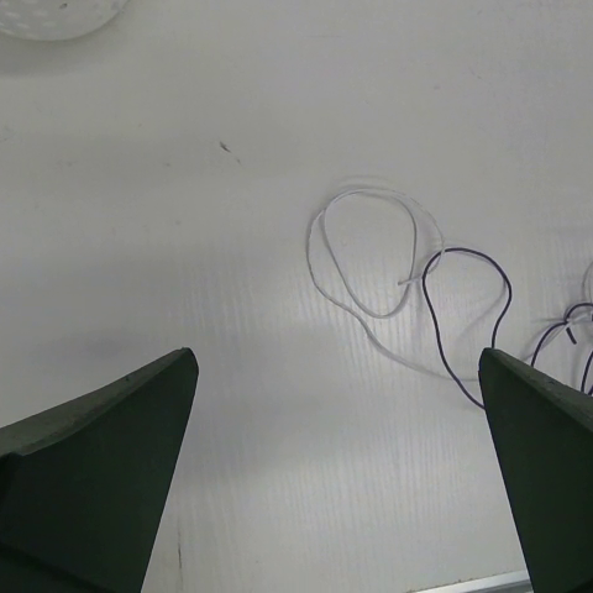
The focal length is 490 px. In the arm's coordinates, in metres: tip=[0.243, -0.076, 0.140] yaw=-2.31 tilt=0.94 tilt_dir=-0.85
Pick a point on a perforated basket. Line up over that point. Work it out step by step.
Perforated basket: at (30, 19)
Spot straight below the gripper: (304, 345)
Offset right in the picture ≈ -0.142 m
Offset up in the picture ≈ 0.167 m
Picture right, in the arm's axes = (cos(yaw), sin(yaw)) = (cos(-2.31), sin(-2.31)) = (-0.674, -0.739)
Picture up, in the arm's axes = (-sin(yaw), cos(yaw)) = (0.739, -0.674)
Move = offset right × picture right + offset up × picture up = -0.142 × (-0.674, -0.739) + 0.167 × (0.739, -0.674) = (0.219, -0.008) m
New position = tip + move = (0.243, -0.076) + (0.219, -0.008) = (0.462, -0.084) m
Distance to move = √(0.219² + (-0.008)²) = 0.219 m
Lined up already (within 0.02 m)? 0.219 ≥ 0.02, so no
